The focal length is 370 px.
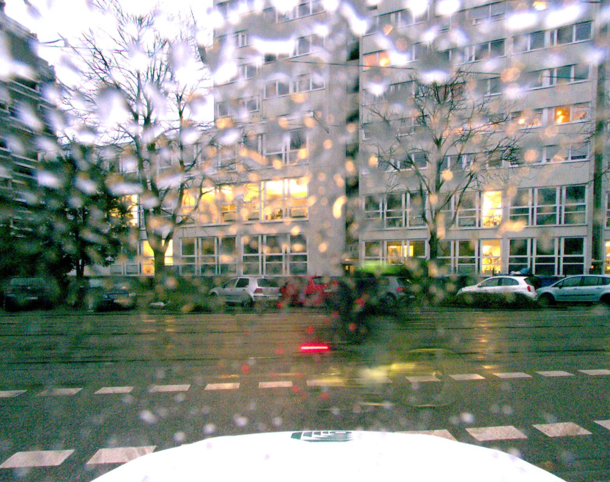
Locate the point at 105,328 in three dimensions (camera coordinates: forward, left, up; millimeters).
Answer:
(10125, 5433, -2363)

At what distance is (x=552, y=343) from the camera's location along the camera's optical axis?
7.60 meters

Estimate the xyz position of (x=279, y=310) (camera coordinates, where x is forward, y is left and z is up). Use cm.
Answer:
(1518, 103, -285)

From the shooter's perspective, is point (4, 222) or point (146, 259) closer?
point (146, 259)

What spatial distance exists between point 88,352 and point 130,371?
1.85m

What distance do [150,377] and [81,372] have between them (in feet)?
4.10

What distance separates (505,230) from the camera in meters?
28.4

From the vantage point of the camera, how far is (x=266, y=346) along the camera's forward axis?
750cm

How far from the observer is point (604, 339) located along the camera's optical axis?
26.5 feet

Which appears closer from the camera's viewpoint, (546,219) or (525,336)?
(525,336)

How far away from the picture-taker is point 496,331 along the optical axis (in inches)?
363

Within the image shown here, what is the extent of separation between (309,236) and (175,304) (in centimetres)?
1143

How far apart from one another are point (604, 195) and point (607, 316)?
22.7 meters

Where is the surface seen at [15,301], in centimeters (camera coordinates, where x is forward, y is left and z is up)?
(1531, 1170, -246)

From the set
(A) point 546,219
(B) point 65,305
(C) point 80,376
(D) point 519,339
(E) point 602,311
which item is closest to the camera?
(C) point 80,376

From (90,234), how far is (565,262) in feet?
103

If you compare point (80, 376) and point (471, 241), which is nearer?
point (80, 376)

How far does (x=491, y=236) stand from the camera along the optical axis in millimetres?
28797

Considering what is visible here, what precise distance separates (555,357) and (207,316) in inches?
416

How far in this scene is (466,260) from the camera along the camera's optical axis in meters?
29.4

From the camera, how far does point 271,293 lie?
54.1 ft

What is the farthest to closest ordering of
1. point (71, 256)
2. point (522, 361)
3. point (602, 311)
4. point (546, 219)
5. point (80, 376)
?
point (546, 219), point (71, 256), point (602, 311), point (522, 361), point (80, 376)

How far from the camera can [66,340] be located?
844 cm
